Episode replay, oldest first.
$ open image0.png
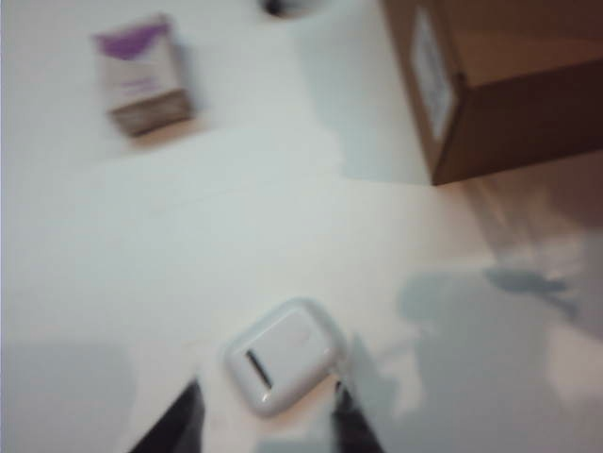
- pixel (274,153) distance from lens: 29.8 cm
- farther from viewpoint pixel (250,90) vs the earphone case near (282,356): pixel (250,90)
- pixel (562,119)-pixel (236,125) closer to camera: pixel (562,119)
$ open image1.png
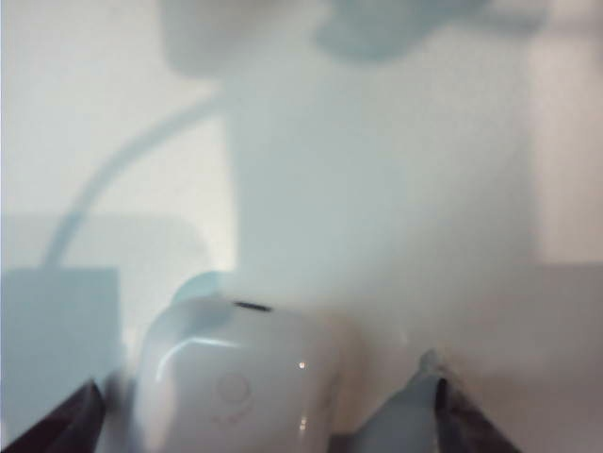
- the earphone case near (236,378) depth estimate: 8.4 cm
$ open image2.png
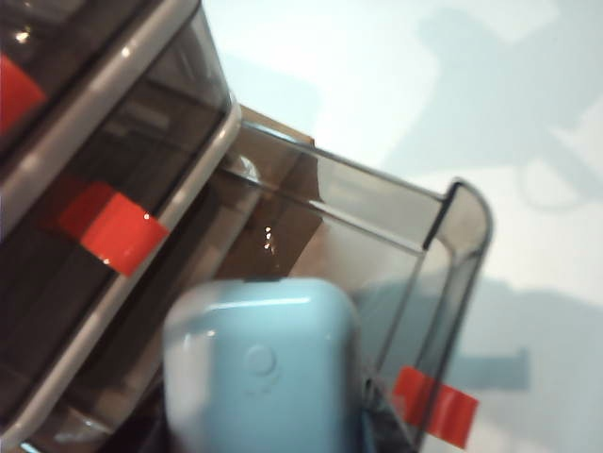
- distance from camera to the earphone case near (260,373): 8.4 cm
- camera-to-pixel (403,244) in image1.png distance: 9.2 cm
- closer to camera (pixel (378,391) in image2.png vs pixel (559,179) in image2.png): pixel (378,391) in image2.png
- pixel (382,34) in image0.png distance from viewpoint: 32.5 cm
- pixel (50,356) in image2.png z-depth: 11.7 cm
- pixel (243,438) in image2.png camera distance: 8.5 cm
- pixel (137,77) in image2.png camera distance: 10.8 cm
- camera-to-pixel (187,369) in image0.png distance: 24.7 cm
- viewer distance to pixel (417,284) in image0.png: 24.7 cm
